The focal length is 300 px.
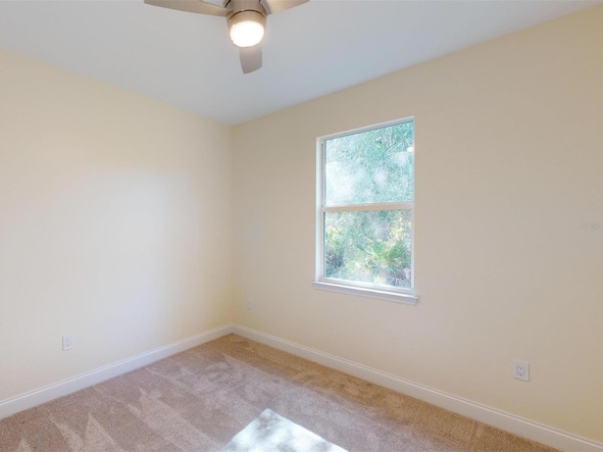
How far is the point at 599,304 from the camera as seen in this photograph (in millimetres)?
1692

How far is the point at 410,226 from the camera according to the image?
237 cm

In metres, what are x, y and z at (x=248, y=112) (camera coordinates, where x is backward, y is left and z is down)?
(-3.20, 0.58, -1.23)

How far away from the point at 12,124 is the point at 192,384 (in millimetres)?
2344

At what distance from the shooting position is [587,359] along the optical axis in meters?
1.72

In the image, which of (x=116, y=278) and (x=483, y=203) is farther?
(x=116, y=278)

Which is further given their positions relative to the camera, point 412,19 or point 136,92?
point 136,92

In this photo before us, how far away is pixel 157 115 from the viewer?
2.87m

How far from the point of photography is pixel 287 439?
5.98 feet

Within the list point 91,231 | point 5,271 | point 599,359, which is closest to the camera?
point 599,359

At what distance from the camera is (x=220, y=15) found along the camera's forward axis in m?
1.51

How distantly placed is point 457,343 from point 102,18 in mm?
3089

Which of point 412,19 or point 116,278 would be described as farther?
point 116,278

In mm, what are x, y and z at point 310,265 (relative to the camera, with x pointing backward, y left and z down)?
(-2912, -85, 390)

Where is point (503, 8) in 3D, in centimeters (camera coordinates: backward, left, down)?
(-171, -114, -123)

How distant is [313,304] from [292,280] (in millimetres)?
346

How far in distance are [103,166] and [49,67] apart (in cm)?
78

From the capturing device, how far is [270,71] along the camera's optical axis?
2.35m

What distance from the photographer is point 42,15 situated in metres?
1.70

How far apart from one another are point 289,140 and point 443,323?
7.10ft

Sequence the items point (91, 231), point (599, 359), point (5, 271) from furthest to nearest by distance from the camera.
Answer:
point (91, 231)
point (5, 271)
point (599, 359)

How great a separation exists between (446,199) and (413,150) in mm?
458

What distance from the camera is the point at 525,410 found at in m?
1.88
